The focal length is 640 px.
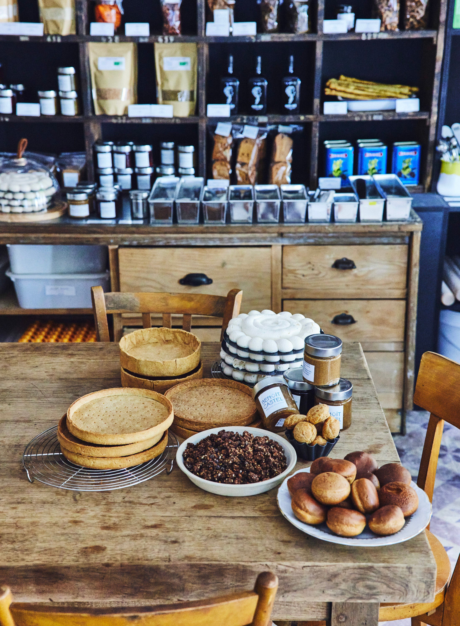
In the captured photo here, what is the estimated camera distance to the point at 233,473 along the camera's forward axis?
1193mm

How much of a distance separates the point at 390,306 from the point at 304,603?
1.77m

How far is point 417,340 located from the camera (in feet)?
9.53

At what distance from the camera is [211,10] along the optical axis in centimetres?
272

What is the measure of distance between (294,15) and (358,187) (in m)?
0.77

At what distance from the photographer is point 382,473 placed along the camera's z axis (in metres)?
1.12

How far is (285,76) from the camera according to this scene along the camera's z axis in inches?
116

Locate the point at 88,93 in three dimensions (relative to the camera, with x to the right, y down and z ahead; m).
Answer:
(-0.62, -0.96, 2.78)

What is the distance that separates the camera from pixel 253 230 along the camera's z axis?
102 inches

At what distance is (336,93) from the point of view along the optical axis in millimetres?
2824

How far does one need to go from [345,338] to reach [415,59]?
137cm

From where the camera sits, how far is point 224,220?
2648mm

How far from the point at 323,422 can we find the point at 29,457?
606 millimetres

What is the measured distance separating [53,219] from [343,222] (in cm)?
122

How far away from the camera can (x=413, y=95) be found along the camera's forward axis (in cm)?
284

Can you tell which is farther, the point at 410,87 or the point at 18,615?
the point at 410,87

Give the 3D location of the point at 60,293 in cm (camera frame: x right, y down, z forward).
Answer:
(-75, -8, 283)

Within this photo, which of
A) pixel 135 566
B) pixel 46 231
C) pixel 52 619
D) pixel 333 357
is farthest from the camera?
pixel 46 231

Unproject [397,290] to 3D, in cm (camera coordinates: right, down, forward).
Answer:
(70, -10, 266)

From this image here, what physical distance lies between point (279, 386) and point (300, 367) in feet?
0.54

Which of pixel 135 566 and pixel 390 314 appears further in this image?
pixel 390 314

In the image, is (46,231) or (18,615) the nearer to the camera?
(18,615)

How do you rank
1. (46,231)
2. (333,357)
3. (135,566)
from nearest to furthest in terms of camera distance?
(135,566)
(333,357)
(46,231)
